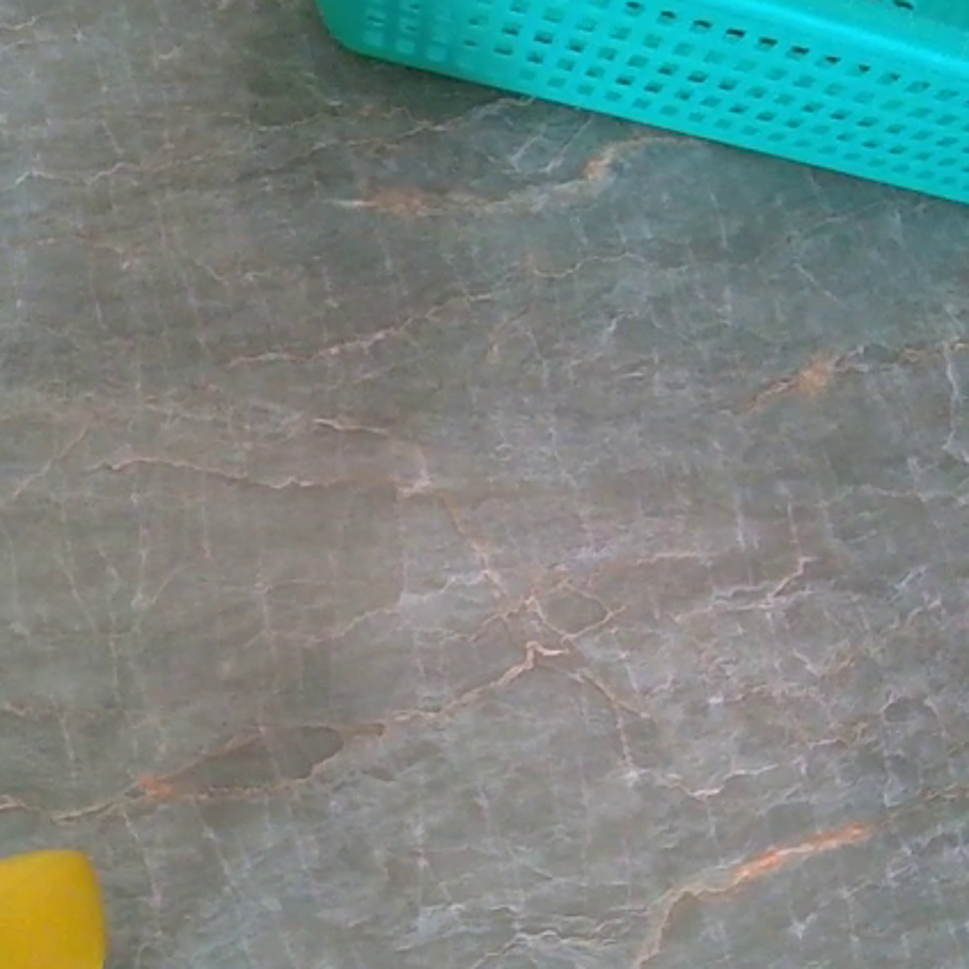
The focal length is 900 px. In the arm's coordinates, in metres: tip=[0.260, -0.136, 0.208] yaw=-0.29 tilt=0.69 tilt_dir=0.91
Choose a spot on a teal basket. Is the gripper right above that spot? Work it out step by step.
Teal basket: at (773, 81)
Spot straight below the gripper: (373, 764)
Offset right in the image ≈ 0.116 m
Offset up in the image ≈ 0.215 m
Image right, in the arm's axes = (cos(yaw), sin(yaw)) = (cos(-0.29), sin(-0.29)) = (0.958, -0.286)
Image up, in the arm's axes = (-sin(yaw), cos(yaw)) = (0.286, 0.958)
Move = offset right · image right + offset up · image up = 0.116 · (0.958, -0.286) + 0.215 · (0.286, 0.958) = (0.173, 0.173) m
Target = tip + move = (0.260, -0.136) + (0.173, 0.173) = (0.433, 0.037) m
Length of the move = √(0.173² + 0.173²) = 0.245 m
Lined up (within 0.02 m)? 0.245 ≥ 0.02, so no
